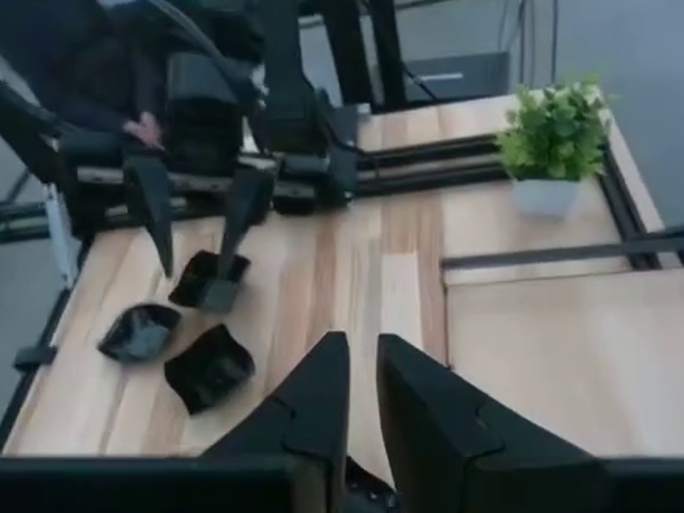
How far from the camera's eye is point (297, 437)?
0.203 ft

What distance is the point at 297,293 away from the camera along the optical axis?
0.628 m

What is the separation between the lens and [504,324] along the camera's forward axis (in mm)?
374

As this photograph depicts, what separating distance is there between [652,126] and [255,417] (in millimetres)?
1939

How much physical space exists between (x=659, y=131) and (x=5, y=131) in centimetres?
177.4

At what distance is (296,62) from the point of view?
1.965 feet

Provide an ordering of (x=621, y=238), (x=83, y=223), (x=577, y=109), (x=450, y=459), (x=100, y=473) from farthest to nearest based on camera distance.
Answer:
(x=83, y=223)
(x=621, y=238)
(x=577, y=109)
(x=450, y=459)
(x=100, y=473)

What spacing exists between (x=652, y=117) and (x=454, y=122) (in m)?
1.291

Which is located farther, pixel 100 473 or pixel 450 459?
pixel 450 459

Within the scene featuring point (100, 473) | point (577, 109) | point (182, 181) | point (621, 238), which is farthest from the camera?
point (621, 238)

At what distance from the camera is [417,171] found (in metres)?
0.694

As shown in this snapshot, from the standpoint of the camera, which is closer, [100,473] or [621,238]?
[100,473]

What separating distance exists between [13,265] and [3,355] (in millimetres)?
491

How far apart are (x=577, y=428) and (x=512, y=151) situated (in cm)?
31.4

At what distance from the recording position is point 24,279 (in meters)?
1.992

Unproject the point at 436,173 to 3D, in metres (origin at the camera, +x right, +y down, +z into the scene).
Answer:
(0.124, -0.111, 0.684)

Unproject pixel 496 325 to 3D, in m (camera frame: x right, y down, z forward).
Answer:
(0.112, 0.051, 0.376)

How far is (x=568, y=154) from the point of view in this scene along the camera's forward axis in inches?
20.24

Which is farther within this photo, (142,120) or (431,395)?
(142,120)

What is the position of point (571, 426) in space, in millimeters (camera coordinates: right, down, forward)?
(143, 106, 322)

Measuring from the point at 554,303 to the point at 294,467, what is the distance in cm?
37.7

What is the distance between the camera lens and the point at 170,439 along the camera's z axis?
0.539 meters

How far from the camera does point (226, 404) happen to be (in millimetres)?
549
